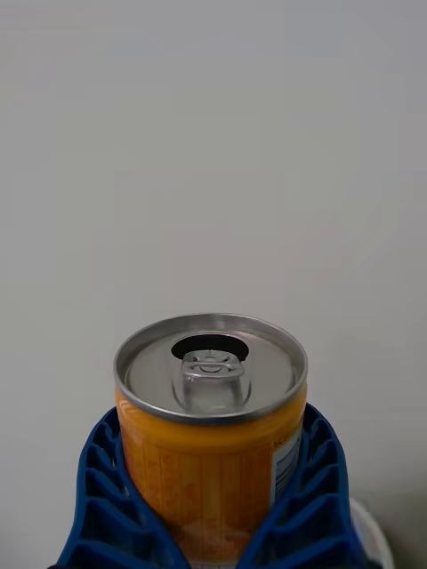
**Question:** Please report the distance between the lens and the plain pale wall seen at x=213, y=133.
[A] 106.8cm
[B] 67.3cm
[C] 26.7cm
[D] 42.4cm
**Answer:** C

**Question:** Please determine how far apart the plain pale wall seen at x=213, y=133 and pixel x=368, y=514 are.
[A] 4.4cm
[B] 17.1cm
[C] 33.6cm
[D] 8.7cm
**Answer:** C

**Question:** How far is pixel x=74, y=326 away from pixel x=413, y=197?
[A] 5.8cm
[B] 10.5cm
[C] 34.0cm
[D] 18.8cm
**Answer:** C

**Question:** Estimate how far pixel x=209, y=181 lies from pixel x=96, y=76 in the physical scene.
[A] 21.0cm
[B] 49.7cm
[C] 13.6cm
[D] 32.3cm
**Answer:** C

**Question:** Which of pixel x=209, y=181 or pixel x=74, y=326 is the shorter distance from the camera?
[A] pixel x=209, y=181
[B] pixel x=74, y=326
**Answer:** A

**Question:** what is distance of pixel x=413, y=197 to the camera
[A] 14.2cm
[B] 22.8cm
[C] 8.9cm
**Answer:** B

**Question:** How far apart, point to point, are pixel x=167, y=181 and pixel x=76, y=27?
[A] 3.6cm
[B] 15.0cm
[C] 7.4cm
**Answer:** B

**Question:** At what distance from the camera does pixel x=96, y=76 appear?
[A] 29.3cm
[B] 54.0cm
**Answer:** A

